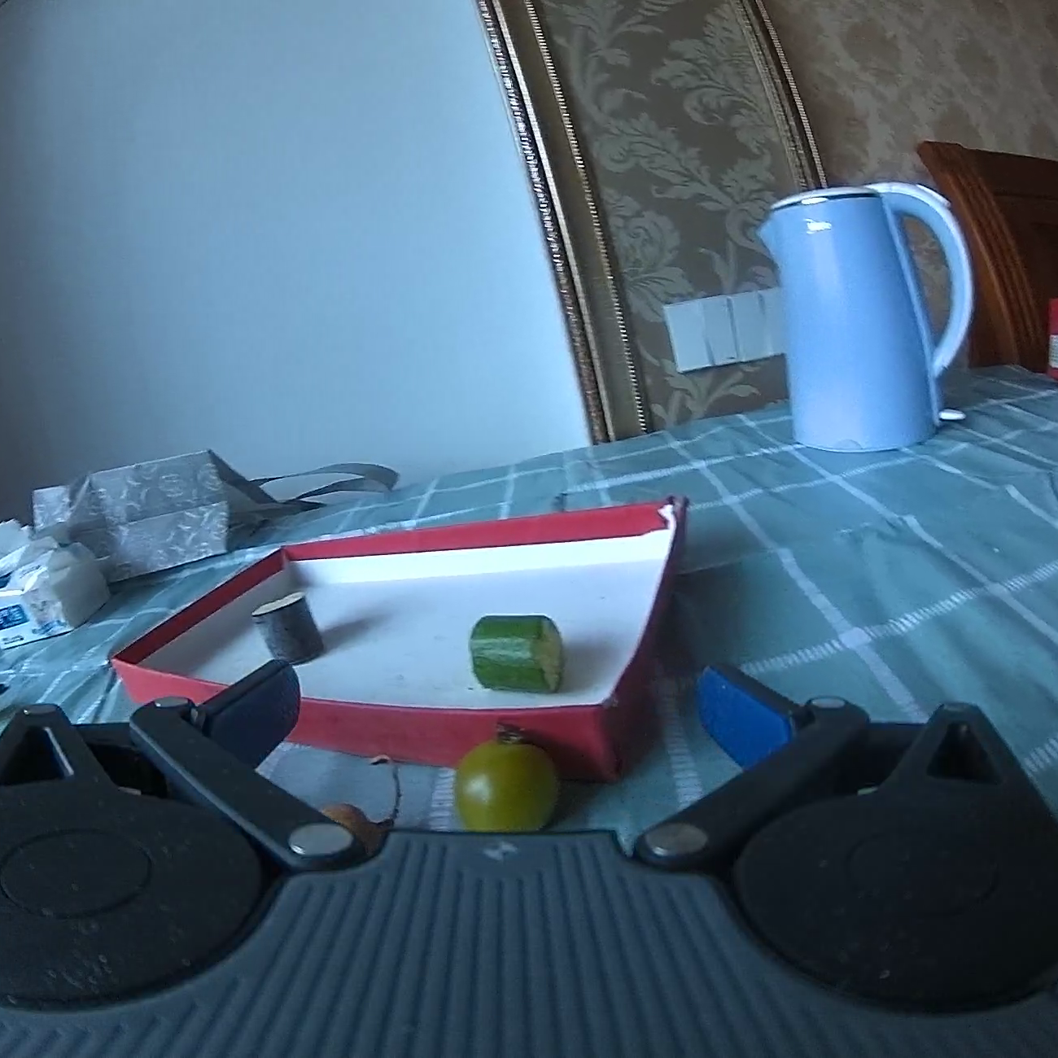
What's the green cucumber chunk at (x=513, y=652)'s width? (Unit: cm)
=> I'd say 4.0 centimeters.
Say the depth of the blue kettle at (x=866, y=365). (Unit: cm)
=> 44.2 centimeters, roughly.
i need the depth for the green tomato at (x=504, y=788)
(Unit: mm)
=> About 171 millimeters.
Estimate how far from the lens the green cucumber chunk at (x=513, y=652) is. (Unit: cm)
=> It's roughly 25.0 centimeters from the lens.
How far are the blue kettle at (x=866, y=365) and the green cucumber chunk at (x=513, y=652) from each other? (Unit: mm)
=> My estimate is 410 millimeters.
